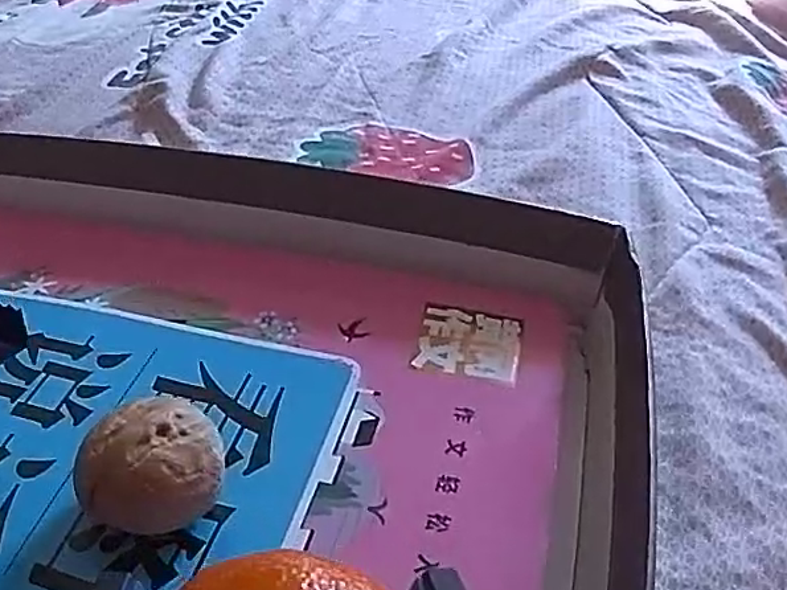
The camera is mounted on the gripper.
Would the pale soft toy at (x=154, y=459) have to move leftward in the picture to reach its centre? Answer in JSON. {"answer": "no"}
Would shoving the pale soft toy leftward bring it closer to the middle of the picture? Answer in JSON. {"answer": "no"}
